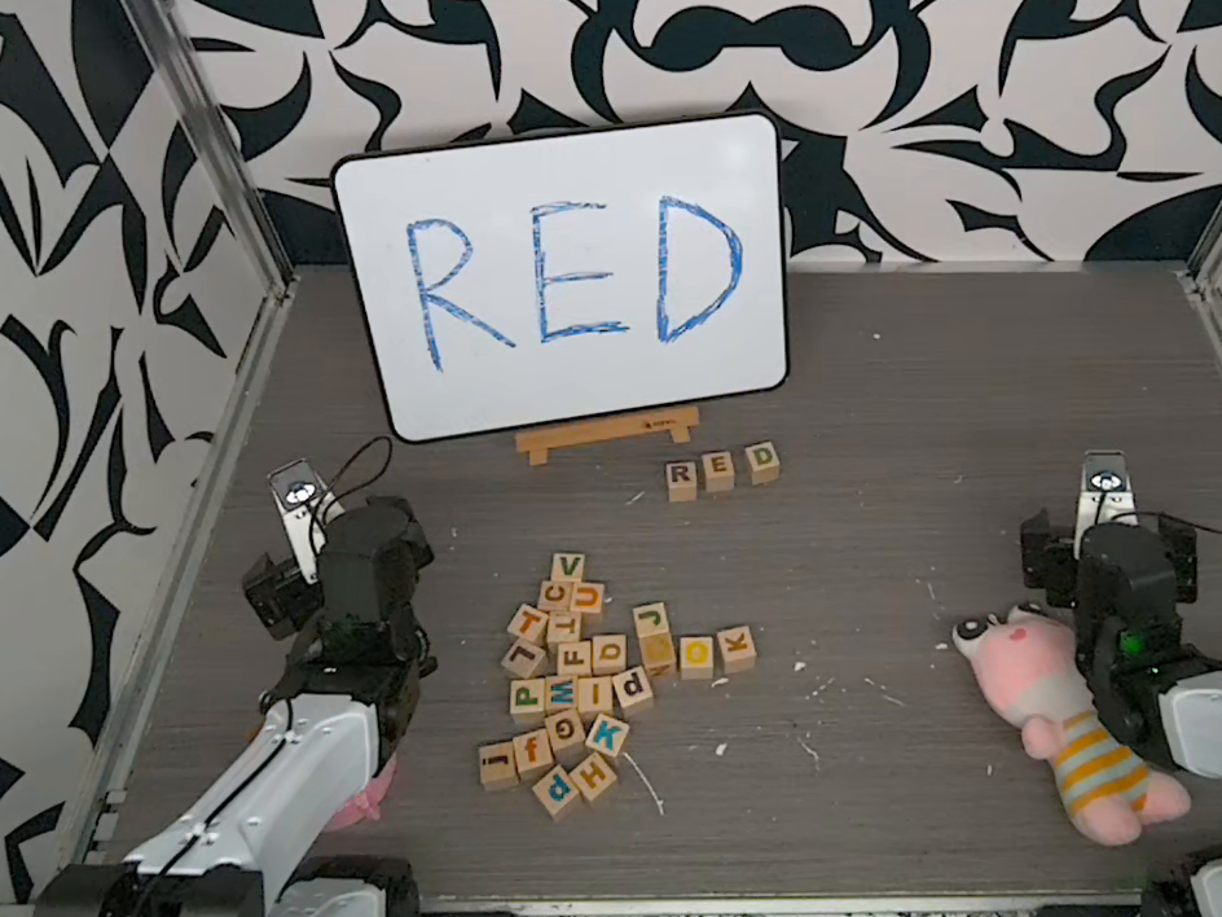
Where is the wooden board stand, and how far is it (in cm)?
(537, 443), 100.2 cm
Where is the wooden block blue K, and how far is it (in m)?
(607, 735), 0.841 m
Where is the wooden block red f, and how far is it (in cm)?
(532, 753), 83.5 cm
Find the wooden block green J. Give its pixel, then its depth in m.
(650, 621), 0.906 m
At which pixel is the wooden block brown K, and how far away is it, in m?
(738, 649), 0.892 m
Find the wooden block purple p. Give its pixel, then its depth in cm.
(633, 692), 86.6 cm
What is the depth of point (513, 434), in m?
1.009
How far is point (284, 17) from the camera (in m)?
1.007
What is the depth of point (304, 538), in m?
0.748
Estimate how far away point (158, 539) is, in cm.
102.2
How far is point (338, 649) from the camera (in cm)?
68.0
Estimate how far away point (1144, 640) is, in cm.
71.1
